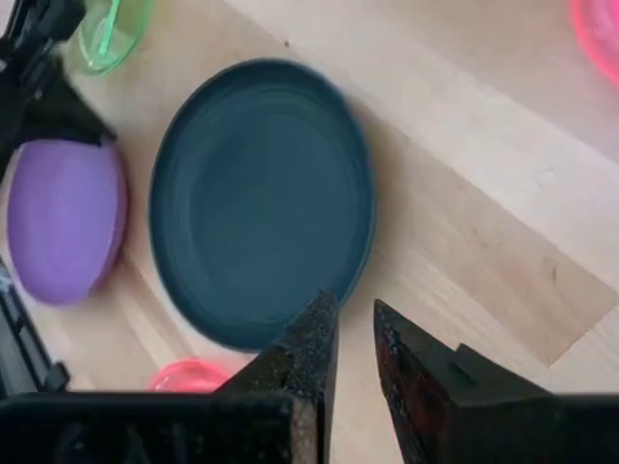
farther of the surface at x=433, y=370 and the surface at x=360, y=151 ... surface at x=360, y=151
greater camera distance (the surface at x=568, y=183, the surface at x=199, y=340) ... surface at x=199, y=340
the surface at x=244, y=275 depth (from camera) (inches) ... 11.9
